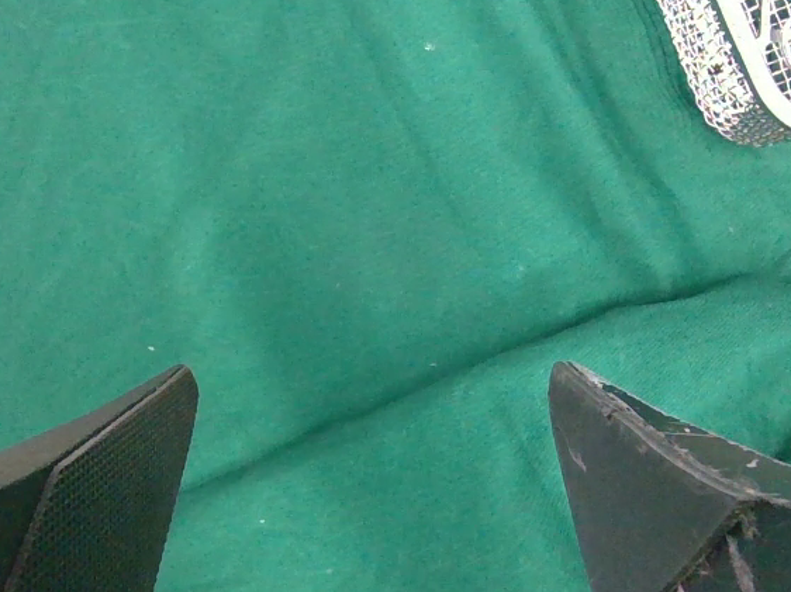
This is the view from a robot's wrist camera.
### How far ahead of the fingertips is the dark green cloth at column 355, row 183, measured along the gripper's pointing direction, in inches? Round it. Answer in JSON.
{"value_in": 6}

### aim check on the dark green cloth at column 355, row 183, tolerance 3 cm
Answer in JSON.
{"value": false}

